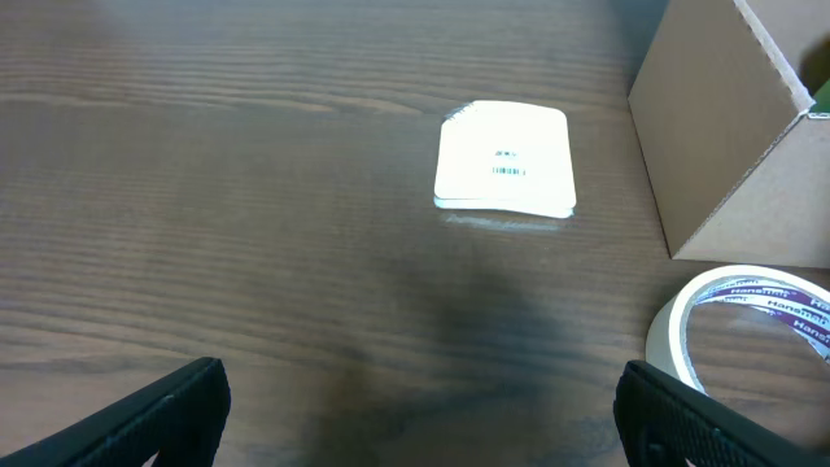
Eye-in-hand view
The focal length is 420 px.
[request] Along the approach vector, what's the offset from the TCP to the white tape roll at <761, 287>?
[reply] It's 9.1 cm.
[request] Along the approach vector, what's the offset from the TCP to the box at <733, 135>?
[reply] It's 10.6 cm.
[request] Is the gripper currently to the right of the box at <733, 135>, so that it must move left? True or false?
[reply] false
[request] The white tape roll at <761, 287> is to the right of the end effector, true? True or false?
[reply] true
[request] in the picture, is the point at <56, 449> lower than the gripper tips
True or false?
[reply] True.
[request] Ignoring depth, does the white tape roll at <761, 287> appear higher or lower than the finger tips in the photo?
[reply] The white tape roll at <761, 287> is higher in the photo.
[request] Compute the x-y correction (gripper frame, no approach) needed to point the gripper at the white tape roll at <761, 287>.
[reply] Move 15.9 cm to the right and 3.4 cm down.
